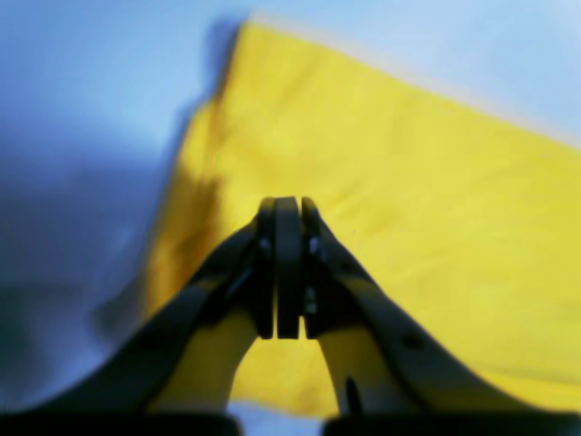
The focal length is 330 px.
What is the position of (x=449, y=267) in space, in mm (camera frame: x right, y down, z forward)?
(87, 27, 182)

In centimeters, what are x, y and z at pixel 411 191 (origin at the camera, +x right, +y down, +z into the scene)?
(6.6, -1.5, 18.1)

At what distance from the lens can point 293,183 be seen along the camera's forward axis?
17.1cm

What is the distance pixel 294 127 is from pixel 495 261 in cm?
13.4

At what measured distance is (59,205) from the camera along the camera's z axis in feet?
0.506

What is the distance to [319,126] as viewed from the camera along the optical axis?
0.574ft

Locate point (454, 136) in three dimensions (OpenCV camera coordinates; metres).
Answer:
(0.091, -0.046, 0.186)

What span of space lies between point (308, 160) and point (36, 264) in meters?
0.142

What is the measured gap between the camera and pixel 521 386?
0.185 metres

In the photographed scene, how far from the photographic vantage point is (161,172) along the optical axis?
6.37 inches

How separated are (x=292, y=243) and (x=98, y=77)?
140 millimetres

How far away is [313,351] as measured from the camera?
0.554 ft

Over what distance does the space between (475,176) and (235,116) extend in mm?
137

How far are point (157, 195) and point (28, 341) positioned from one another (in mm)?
91

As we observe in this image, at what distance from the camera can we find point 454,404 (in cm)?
5.0

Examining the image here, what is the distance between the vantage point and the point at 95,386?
52 millimetres

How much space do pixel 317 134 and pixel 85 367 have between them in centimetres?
16.2

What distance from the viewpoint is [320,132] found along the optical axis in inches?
6.88
